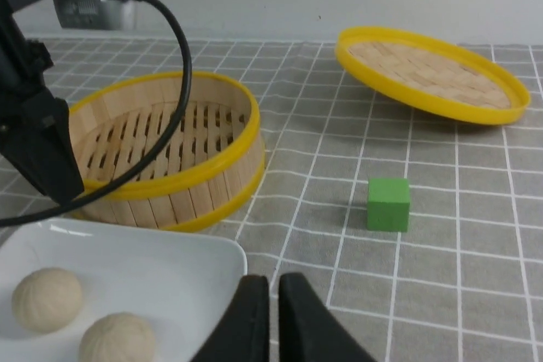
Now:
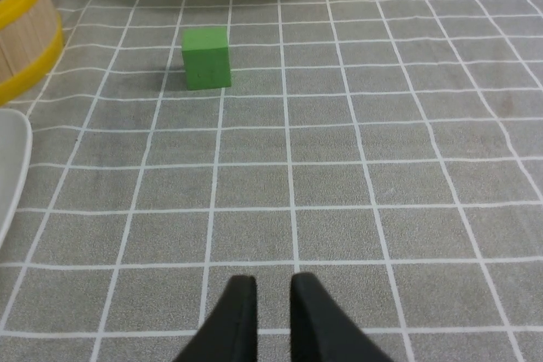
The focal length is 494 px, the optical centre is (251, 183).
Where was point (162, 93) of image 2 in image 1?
[344, 230]
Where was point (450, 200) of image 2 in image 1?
out of view
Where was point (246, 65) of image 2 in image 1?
[421, 210]
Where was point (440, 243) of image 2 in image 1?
out of view
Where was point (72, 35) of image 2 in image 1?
[271, 158]
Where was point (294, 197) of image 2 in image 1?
out of view
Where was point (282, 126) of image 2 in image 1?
[454, 285]
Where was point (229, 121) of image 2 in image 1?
[404, 271]
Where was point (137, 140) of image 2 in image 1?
[323, 276]
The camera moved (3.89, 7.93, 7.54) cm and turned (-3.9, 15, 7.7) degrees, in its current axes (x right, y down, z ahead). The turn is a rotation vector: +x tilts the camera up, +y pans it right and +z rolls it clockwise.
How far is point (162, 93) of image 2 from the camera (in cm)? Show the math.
Same point in image 1: (344, 230)
Lens distortion: small
With the camera's turn undone = (344, 230) rotated by (3.9, -15, -7.7) degrees = (217, 192)
Disparity in y = 192 - 93 = 99 px
Pixels from centre = 192 - 183 = 9 px
Depth = (focal length * move down - pixels from centre * move ahead) / disparity = (494 * 7.93 - 9 * 7.54) / 99 = (3917.42 - 67.86) / 99 = 3849.56 / 99 = 38.9 cm
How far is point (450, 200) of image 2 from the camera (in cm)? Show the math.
Same point in image 1: out of view, so can't triangulate
Depth ≈ 29.9 cm
